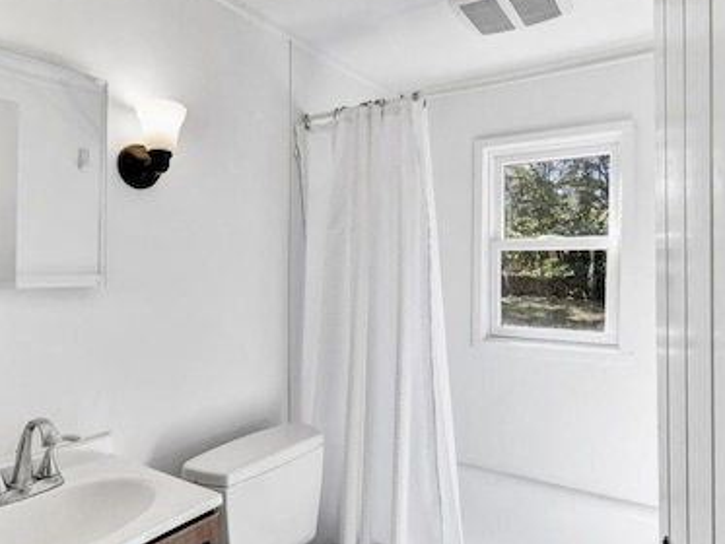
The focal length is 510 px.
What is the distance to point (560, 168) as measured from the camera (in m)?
2.62

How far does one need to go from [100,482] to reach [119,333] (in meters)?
0.41

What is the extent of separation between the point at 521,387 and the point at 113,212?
2.08 metres

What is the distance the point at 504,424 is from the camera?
8.79 ft

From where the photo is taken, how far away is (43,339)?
4.29 feet

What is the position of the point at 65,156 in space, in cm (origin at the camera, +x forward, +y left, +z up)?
(133, 78, 31)

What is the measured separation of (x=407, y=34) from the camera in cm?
210

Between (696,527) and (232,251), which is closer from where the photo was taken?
(696,527)

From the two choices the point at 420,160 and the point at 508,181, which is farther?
the point at 508,181

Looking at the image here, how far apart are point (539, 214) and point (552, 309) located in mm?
504

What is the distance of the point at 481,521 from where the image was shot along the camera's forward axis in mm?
2558

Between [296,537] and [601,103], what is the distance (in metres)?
2.24

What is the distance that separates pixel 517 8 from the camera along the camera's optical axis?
1840 millimetres

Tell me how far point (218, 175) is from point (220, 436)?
0.90 metres

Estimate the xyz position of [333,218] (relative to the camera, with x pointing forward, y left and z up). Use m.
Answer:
(1.99, 0.11, 0.21)

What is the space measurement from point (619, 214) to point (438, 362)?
1.27 metres

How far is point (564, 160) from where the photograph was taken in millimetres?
2603

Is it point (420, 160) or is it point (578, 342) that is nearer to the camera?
point (420, 160)

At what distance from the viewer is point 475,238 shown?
2.78 metres

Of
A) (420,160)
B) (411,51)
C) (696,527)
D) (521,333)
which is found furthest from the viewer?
(521,333)

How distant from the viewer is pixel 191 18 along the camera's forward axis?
1.65 m

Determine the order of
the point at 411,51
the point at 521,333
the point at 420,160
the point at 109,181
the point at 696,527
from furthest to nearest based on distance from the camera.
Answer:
1. the point at 521,333
2. the point at 411,51
3. the point at 420,160
4. the point at 109,181
5. the point at 696,527

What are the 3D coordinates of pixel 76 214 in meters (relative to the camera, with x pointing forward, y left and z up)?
(1.35, 0.76, 0.15)
